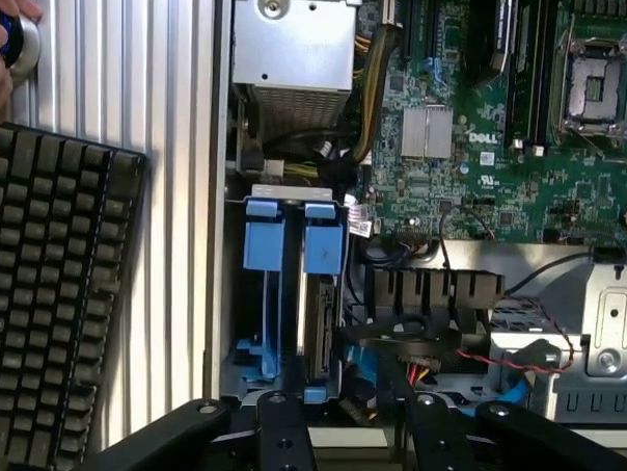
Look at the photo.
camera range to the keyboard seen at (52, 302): 0.34 m
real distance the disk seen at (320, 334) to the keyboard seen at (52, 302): 0.25 m
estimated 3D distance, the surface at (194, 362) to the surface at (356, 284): 0.18 m
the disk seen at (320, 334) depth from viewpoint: 0.24 m
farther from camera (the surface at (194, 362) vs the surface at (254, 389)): the surface at (194, 362)
